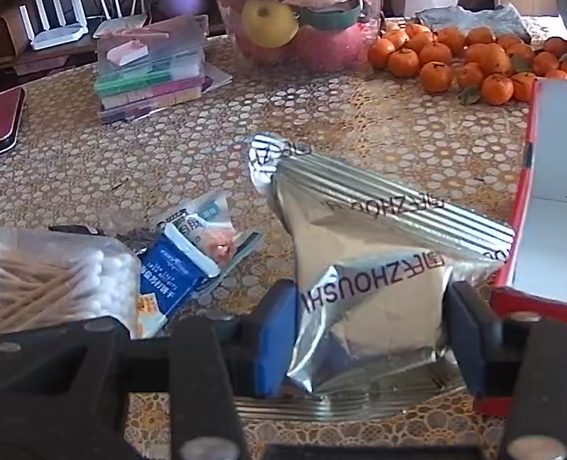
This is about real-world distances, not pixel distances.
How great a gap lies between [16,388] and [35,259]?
0.395 ft

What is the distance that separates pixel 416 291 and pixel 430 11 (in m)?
0.690

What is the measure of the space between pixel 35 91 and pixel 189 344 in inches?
30.91

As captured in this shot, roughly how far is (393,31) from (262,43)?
16.5 cm

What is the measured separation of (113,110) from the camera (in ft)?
2.053

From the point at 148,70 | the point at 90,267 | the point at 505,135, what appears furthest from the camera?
the point at 148,70

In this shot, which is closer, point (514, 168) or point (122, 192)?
point (514, 168)

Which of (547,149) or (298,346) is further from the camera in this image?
(547,149)

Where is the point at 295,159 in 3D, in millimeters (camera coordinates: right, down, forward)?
(3, -20, 159)

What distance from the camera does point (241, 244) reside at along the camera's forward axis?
0.408m

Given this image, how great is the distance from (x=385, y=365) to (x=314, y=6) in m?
0.520

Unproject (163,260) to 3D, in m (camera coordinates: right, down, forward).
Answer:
(-0.083, 0.022, 0.380)

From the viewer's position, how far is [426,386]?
13.6 centimetres

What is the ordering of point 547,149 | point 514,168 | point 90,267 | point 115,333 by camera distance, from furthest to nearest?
point 514,168 → point 547,149 → point 90,267 → point 115,333

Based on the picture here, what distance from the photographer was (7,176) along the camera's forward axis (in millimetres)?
584

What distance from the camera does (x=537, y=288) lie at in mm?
344

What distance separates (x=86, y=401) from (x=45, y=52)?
6.878ft

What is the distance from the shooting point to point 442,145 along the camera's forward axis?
0.493m

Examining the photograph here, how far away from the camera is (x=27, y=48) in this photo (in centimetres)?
191.5

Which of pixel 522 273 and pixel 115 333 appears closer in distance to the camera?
pixel 115 333

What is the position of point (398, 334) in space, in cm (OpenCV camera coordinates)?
(2.8, 2.6, 13.3)

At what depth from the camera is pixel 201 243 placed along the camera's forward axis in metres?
0.418

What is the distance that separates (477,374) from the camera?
0.331 feet
